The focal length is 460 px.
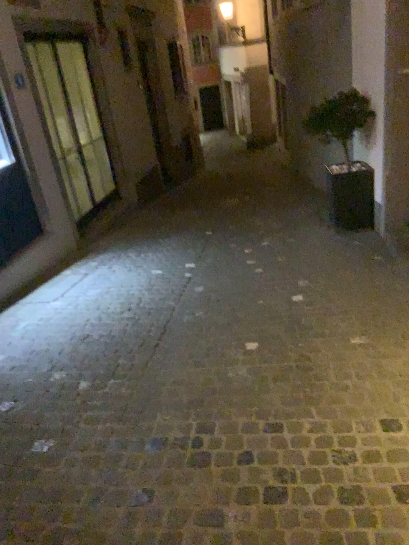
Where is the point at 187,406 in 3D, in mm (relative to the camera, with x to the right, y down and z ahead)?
(-88, 766, 2494)

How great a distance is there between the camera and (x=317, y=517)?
170cm

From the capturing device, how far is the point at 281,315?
3.42 metres

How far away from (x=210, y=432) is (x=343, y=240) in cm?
322

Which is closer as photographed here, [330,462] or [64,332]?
[330,462]

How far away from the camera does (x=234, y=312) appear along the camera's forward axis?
3613 mm

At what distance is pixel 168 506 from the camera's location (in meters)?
1.85

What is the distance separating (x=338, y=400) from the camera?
7.63 feet

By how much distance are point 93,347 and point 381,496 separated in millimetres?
2188

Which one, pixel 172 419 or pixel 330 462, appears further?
pixel 172 419

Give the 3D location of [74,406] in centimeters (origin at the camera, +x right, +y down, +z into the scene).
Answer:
(-74, 81, 263)

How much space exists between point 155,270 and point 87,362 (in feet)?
6.28

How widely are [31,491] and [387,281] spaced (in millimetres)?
2956

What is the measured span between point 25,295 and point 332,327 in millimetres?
3071

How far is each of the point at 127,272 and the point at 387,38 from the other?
11.0ft

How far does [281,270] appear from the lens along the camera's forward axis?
4.36 m

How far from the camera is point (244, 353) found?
2.96 metres

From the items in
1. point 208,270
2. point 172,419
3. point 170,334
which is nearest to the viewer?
point 172,419

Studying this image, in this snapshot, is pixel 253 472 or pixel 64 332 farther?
pixel 64 332

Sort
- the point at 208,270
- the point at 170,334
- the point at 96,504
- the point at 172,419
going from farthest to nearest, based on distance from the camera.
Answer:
the point at 208,270, the point at 170,334, the point at 172,419, the point at 96,504

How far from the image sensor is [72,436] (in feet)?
7.79

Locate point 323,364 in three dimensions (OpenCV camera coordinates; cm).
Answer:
(71, 57, 268)

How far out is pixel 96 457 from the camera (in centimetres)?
220
